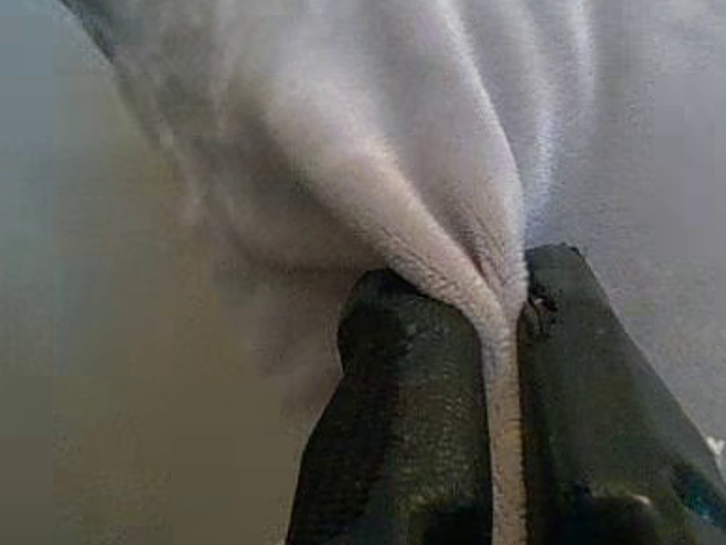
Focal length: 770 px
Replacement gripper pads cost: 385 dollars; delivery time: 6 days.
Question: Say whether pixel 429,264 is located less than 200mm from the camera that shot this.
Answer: yes

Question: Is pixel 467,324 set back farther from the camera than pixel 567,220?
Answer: no

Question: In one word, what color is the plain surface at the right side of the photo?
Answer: Gray

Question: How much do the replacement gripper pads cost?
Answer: The replacement gripper pads cost 385 dollars.

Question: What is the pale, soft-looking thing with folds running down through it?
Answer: A piece of fabric

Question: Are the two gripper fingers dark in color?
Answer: Yes, both gripper fingers are dark.

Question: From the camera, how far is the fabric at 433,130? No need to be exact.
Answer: approximately 94mm

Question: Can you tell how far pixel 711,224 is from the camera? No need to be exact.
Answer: approximately 107mm

